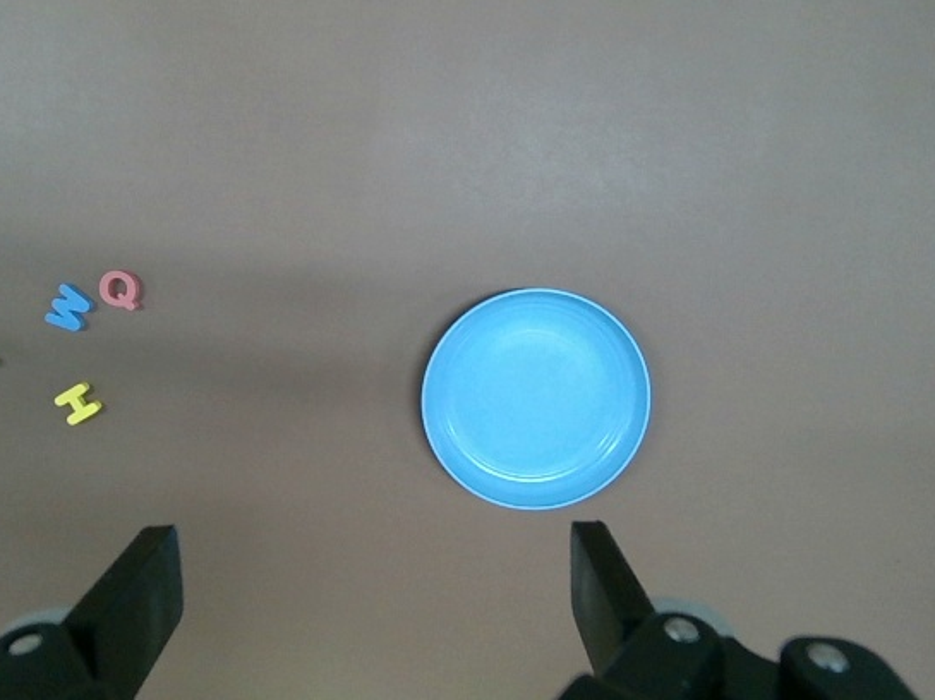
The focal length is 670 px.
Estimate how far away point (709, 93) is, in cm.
55.9
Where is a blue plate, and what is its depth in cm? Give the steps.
Position in the image: (537, 378)
Endpoints: (422, 398), (649, 398)
Apparent span = 649 - 422 = 227 px
True span: about 19.6 cm
Depth = focal length * true span / apparent span = 670 * 19.6 / 227 = 57.9 cm
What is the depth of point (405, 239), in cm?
57.9
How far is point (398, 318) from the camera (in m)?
0.59
